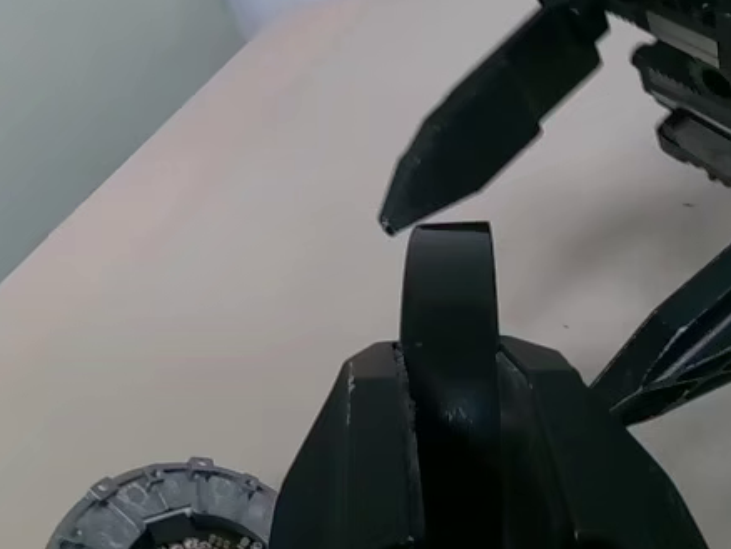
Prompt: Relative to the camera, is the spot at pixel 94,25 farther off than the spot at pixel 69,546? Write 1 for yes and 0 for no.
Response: 1

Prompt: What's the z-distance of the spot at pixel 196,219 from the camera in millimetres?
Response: approx. 478 mm

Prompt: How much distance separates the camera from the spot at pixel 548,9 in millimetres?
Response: approx. 167 mm

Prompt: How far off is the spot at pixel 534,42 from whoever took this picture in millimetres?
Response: approx. 170 mm

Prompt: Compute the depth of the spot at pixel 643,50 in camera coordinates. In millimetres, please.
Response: approx. 169 mm

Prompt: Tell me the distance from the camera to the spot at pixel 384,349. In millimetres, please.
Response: approx. 97 mm

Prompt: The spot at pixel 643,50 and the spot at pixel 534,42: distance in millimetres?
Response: approx. 28 mm

